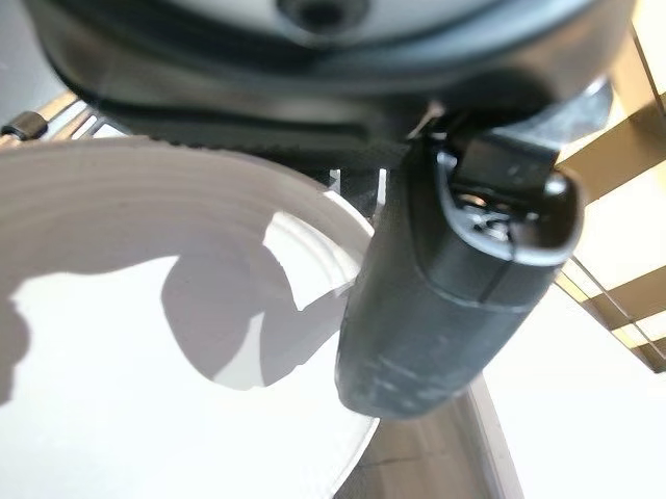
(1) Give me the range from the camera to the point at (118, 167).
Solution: ~7.8cm
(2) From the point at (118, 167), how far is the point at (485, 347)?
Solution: ~9.4cm
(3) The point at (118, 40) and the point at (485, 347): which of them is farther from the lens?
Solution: the point at (485, 347)
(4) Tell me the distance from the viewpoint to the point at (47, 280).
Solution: ~9.9cm
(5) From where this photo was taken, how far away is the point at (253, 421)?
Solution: ~14.6cm
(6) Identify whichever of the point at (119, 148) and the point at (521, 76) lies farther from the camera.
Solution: the point at (119, 148)
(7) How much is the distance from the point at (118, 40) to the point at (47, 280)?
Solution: ~9.1cm
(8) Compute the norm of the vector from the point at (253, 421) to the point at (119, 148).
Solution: ~12.3cm
